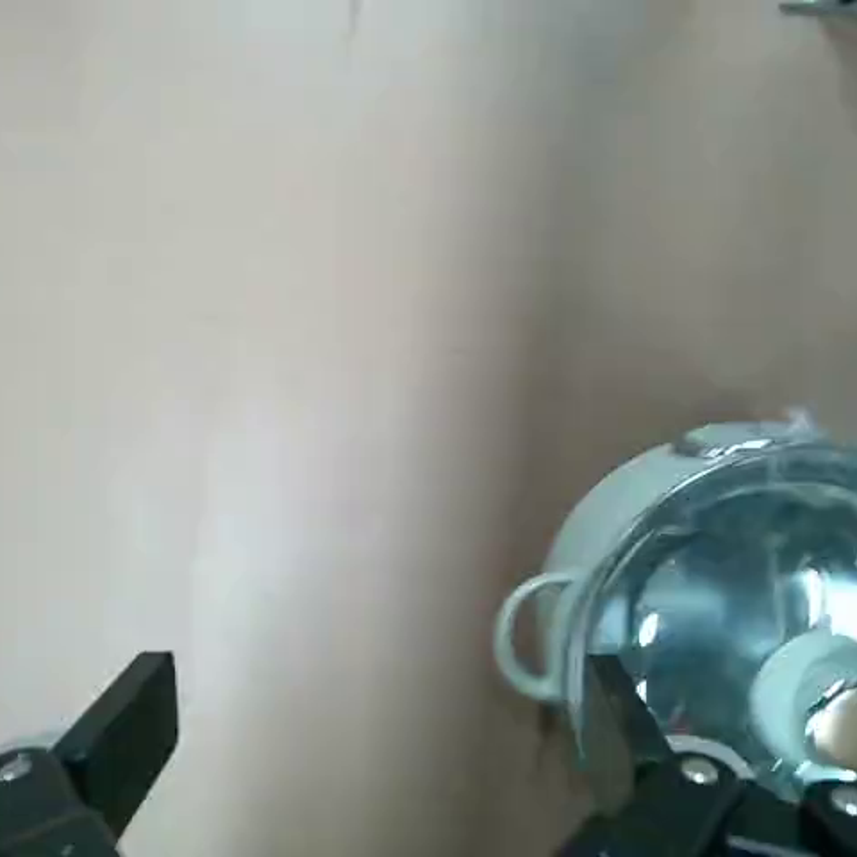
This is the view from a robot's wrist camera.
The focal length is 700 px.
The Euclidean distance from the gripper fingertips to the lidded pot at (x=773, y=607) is 325mm.
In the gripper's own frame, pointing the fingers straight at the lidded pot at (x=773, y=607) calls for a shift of 208mm to the right and 77mm down.
